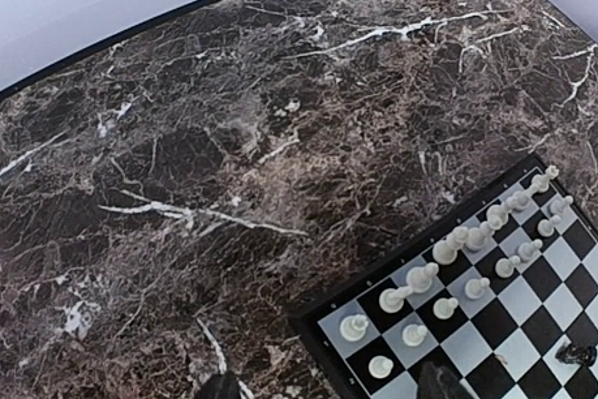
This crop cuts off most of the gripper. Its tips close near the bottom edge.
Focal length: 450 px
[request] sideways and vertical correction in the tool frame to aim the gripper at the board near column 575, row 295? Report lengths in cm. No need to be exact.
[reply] The alignment correction needed for the board near column 575, row 295 in the gripper frame is 22 centimetres to the right and 16 centimetres down.
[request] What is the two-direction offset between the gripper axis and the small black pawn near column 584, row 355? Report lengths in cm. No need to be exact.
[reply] Shift 21 centimetres to the right and 18 centimetres down.
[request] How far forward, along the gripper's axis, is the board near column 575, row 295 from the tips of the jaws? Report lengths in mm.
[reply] Roughly 190 millimetres.
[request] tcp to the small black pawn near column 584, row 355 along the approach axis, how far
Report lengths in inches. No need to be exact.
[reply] Approx. 5 inches.
